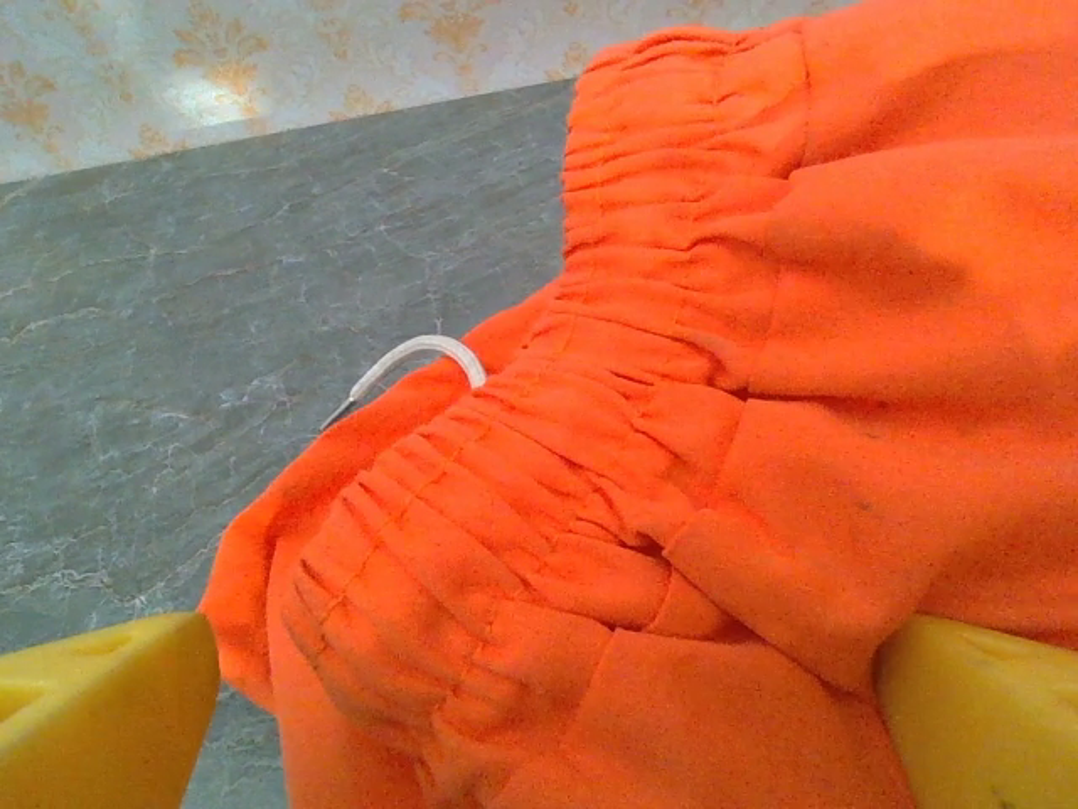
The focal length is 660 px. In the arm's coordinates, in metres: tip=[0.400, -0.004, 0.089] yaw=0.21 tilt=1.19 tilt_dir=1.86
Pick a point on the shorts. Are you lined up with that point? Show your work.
Shorts: at (674, 472)
Spot straight below the gripper: (548, 646)
Error right in the image: about 0.021 m
Error up in the image: about 0.020 m
Image right, in the arm's axes = (cos(yaw), sin(yaw)) = (cos(0.21), sin(0.21)) = (0.978, 0.208)
Image up, in the arm's axes = (-sin(yaw), cos(yaw)) = (-0.208, 0.978)
Move = error right * image right + error up * image up = 0.021 * (0.978, 0.208) + 0.020 * (-0.208, 0.978) = (0.016, 0.024) m
Target = tip + move = (0.400, -0.004) + (0.016, 0.024) = (0.416, 0.020) m
Length of the move = sqrt(0.016^2 + 0.024^2) = 0.029 m
Lined up (within 0.02 m)? 0.029 >= 0.02, so no
